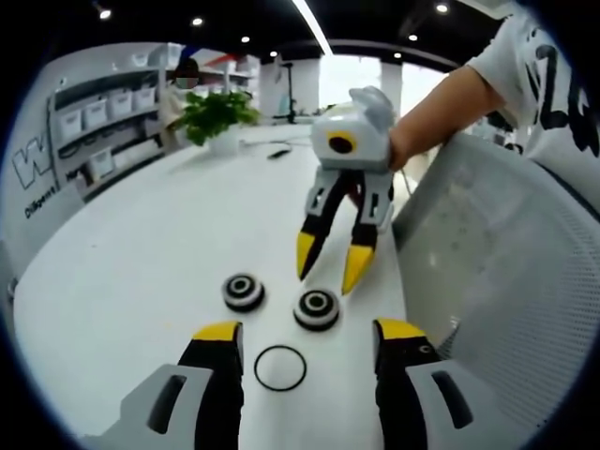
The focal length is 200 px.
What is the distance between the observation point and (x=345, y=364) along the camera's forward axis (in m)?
0.139

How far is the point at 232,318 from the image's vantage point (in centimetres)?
17.7

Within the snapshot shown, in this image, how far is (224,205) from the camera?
371 millimetres

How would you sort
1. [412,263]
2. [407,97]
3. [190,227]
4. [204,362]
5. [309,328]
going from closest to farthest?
[204,362]
[309,328]
[412,263]
[190,227]
[407,97]

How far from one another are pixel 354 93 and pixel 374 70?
211.31 inches

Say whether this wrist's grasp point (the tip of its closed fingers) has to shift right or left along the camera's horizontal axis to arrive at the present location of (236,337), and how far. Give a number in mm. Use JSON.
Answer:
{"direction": "left", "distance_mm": 39}

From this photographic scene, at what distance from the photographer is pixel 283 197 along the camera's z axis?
0.394 metres

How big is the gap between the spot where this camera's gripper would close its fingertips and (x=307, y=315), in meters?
0.053

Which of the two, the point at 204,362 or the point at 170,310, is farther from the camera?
the point at 170,310

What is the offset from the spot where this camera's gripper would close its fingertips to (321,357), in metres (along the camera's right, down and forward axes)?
(0.011, 0.052, 0.030)

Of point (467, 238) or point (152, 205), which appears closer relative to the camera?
point (467, 238)

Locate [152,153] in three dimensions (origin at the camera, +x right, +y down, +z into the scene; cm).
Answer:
(-187.5, -93.7, 178.5)

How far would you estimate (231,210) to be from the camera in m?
0.355

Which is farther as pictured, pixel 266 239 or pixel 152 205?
pixel 152 205

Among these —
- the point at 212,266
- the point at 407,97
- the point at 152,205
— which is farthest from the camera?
the point at 407,97

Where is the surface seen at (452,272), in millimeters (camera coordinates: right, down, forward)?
(177, 51, 187)

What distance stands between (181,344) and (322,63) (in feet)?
17.952

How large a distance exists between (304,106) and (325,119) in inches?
191.73

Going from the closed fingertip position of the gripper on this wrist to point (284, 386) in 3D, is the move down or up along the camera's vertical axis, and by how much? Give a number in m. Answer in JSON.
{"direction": "down", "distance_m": 0.069}

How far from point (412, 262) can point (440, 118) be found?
215 millimetres

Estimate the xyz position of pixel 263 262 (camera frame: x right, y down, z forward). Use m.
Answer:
(-0.051, 0.041, 0.245)

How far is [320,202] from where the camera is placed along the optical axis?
0.214 metres

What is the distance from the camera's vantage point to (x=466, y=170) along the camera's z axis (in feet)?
0.627

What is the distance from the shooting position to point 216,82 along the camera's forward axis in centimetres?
251.9

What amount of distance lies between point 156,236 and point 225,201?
0.162 meters

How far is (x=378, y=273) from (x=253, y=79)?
4.764 metres

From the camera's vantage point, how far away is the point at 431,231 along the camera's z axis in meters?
0.247
